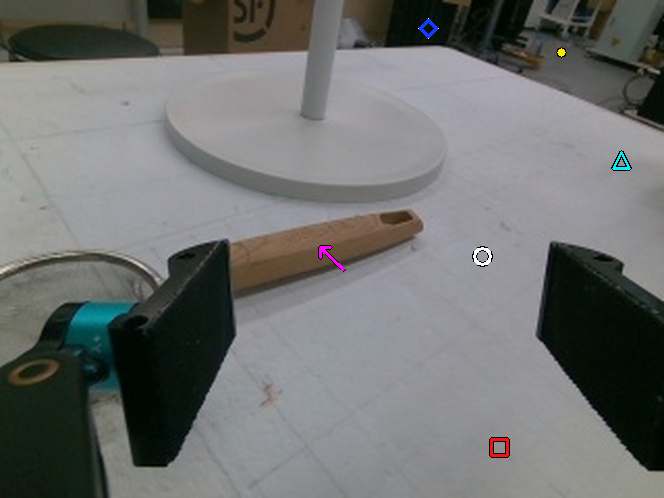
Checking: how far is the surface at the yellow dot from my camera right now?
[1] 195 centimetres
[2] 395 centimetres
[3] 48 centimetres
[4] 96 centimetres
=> 2
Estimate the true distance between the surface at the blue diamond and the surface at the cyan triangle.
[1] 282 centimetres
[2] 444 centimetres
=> 1
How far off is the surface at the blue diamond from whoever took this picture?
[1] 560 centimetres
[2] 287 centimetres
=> 2
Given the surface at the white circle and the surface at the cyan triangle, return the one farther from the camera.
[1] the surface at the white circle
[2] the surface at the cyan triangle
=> 2
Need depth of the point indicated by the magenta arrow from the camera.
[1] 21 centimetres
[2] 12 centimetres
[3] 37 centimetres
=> 1
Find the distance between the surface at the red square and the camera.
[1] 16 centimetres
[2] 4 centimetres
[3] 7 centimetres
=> 1
